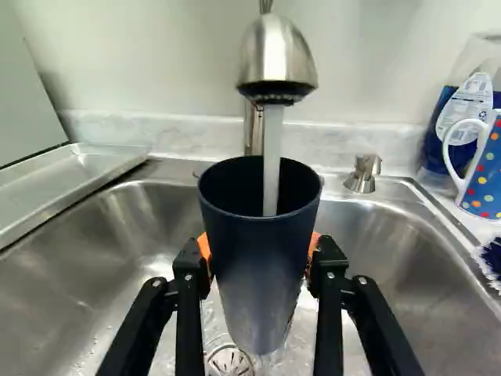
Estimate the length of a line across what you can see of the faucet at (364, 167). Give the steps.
True size ≈ 6.6 cm
Edges: (357, 192), (369, 154)
Apparent size = √((369 - 357)² + (192 - 154)²) = 40 px
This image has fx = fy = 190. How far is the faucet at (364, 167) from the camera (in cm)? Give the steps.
Distance from the camera = focal length × true size / apparent size = 190 × 6.6 / 40 = 31.4 cm
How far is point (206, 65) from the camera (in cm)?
37.6
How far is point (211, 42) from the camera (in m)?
0.354
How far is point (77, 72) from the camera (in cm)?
42.1
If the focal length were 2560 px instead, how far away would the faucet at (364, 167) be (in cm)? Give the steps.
Distance from the camera = focal length × true size / apparent size = 2560 × 6.6 / 40 = 422.4 cm
